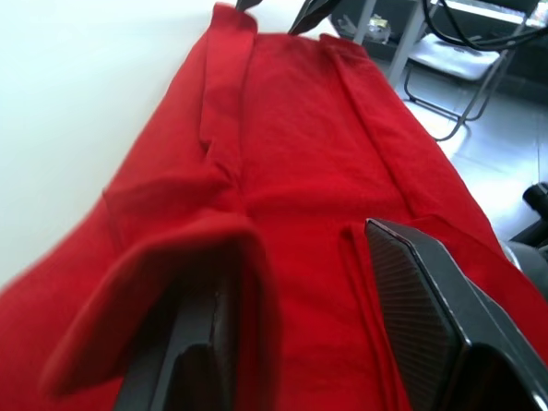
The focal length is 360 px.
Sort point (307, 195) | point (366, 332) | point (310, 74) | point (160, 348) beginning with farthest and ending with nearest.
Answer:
point (310, 74) > point (307, 195) > point (366, 332) > point (160, 348)

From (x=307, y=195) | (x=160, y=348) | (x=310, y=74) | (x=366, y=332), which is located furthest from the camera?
(x=310, y=74)

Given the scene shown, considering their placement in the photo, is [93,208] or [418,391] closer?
[418,391]

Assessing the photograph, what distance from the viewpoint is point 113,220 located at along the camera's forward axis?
0.141 metres

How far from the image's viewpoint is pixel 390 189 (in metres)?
0.200

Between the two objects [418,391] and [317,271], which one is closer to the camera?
[418,391]

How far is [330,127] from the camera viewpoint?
24.3 centimetres

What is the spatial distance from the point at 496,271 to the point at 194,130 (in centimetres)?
16.4

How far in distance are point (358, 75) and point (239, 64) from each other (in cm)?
10.8

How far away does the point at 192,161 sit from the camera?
0.173 meters

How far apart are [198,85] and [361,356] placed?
19.4 cm

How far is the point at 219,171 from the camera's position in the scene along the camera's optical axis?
17.2cm

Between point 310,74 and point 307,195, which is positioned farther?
point 310,74

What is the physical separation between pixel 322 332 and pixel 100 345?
7.7 centimetres

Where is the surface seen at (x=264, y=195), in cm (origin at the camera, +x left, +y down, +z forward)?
(0.5, -0.5, 17.6)

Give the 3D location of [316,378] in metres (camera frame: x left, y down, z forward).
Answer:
(-0.013, 0.052, 0.109)

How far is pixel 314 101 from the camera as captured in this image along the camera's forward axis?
272mm

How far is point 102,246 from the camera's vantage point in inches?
5.25

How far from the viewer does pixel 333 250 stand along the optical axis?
15.3 centimetres

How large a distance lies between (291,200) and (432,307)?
0.115m

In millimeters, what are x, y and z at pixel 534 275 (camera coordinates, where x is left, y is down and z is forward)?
(-226, 61, 316)

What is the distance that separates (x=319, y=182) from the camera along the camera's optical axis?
19.1 cm
